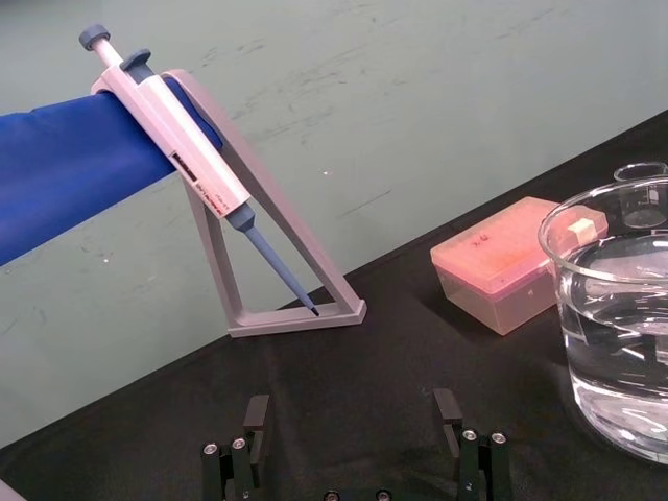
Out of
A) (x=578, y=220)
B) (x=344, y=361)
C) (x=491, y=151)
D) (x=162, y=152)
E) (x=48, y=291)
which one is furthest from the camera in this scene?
(x=491, y=151)

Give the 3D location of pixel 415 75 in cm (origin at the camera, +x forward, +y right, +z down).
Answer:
(68.7, 13.0, -29.2)

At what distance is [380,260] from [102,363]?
54.4cm

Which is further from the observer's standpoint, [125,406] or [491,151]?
[491,151]

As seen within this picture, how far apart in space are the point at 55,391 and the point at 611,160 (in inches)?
35.13

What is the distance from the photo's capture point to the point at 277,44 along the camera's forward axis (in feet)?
1.969

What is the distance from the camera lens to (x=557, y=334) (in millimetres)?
295

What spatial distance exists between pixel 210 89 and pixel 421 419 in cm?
52.7

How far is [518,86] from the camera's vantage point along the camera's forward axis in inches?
29.80

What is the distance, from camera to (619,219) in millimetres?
215

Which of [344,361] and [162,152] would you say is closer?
[162,152]

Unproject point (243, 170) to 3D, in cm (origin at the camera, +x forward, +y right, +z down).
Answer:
(33.9, -7.7, -6.5)

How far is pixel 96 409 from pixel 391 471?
34.1 centimetres

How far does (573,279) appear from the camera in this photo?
0.190 metres

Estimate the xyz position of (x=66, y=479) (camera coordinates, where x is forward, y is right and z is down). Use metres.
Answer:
(0.360, -0.238, 0.201)

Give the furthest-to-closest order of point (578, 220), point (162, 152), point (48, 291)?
1. point (48, 291)
2. point (162, 152)
3. point (578, 220)

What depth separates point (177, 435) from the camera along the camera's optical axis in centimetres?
35.8

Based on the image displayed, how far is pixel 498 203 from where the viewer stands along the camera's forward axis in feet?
1.543

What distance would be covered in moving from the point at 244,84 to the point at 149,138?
0.384 m

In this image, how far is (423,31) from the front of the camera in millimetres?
662

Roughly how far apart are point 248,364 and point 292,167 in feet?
1.225

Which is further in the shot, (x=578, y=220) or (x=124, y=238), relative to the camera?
(x=124, y=238)

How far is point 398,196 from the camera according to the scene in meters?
0.763
